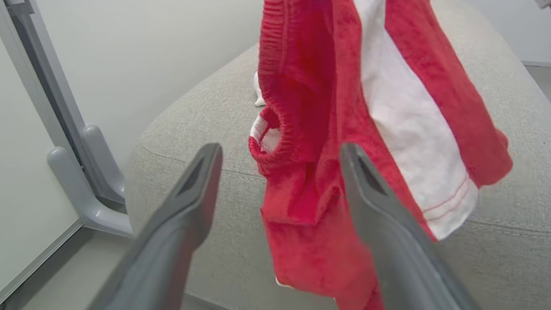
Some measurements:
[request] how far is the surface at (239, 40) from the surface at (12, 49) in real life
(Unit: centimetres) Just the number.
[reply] 76.9
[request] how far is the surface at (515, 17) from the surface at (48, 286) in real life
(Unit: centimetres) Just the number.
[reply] 165.9
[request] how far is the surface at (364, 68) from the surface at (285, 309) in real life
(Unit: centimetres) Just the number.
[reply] 31.8
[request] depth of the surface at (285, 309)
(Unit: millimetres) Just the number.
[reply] 374
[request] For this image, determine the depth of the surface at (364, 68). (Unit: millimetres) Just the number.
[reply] 151
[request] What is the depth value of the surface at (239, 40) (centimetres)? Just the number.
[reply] 114.7
